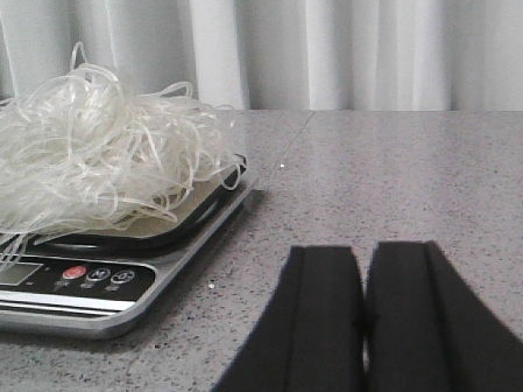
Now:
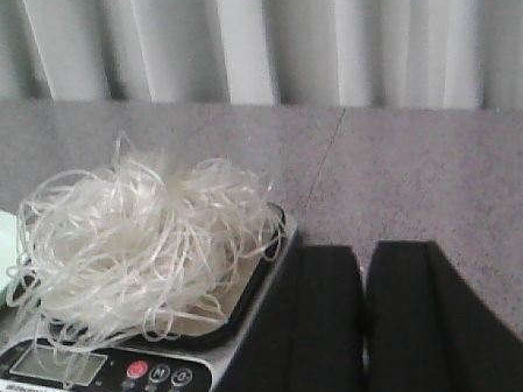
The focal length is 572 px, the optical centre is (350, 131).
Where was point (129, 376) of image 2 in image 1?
[65, 277]
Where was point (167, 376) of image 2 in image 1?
[106, 276]
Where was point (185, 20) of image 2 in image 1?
[157, 25]
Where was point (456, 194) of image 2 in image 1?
[424, 164]
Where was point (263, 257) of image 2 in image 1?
[222, 184]
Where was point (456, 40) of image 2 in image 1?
[423, 40]
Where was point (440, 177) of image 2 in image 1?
[409, 153]
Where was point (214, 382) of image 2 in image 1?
[159, 281]
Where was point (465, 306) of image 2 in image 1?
on the gripper
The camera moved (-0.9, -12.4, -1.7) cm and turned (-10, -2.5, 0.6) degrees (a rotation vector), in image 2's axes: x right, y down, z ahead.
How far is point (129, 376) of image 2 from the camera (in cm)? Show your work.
Match in image 1: (65, 277)
Lens distortion: small
Without the rotation = (65, 277) rotated by (10, 2.5, -0.6) degrees = (104, 175)
Parallax in y = 175 - 376 = -201 px
Pixels from centre = 175 - 131 = 44 px
Depth = (focal length * move down - pixels from centre * move ahead) / parallax = (572 * (-12.4) - 44 * (-1.7)) / (-201) = (-7092.8 - (-74.8)) / (-201) = -7018 / (-201) = 34.9 cm
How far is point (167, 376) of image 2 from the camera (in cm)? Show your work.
Match in image 1: (106, 276)
Lens distortion: small
Without the rotation = (106, 276) rotated by (10, 2.5, -0.6) degrees = (142, 174)
Parallax in y = 174 - 376 = -202 px
Pixels from centre = 174 - 131 = 43 px
Depth = (focal length * move down - pixels from centre * move ahead) / parallax = (572 * (-12.4) - 43 * (-1.7)) / (-202) = (-7092.8 - (-73.1)) / (-202) = -7019.7 / (-202) = 34.8 cm
